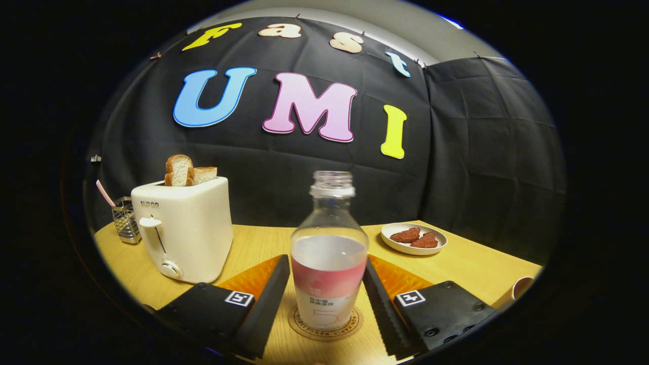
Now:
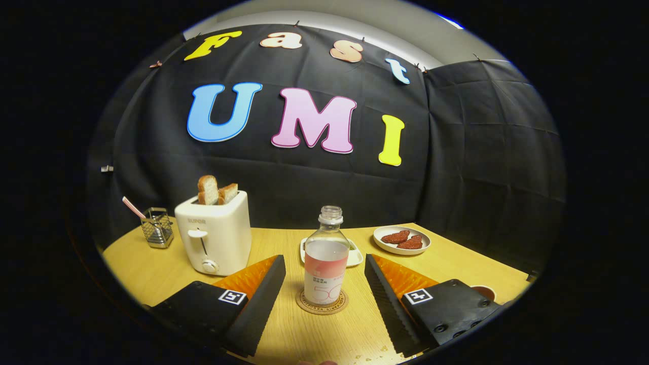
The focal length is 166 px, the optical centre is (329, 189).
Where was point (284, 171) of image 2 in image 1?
[276, 160]
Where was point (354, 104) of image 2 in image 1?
[354, 92]
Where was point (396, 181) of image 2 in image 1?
[399, 175]
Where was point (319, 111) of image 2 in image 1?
[317, 97]
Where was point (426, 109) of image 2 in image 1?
[427, 103]
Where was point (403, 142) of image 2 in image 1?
[406, 134]
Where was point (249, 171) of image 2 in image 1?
[237, 159]
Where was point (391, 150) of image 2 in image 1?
[393, 141]
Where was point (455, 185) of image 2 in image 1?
[460, 181]
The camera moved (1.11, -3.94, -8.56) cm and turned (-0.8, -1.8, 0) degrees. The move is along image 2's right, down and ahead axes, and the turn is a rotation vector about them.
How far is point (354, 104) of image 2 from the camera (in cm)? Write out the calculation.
Match in image 1: (354, 92)
Lens distortion: too large to triangulate
Estimated depth: about 67.7 cm
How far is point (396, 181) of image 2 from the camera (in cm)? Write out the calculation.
Match in image 1: (399, 175)
Lens distortion: small
Corrected for the turn = (399, 175) rotated by (0.8, 1.8, 0) degrees = (405, 172)
Shift in x = 405 - 396 = 9 px, too small to triangulate
Estimated depth: about 84.6 cm
